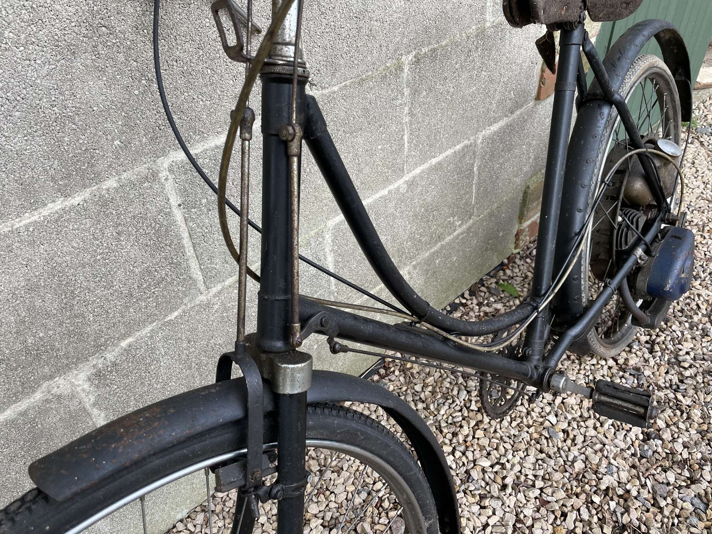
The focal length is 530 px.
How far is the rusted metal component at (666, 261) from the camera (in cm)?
114.5
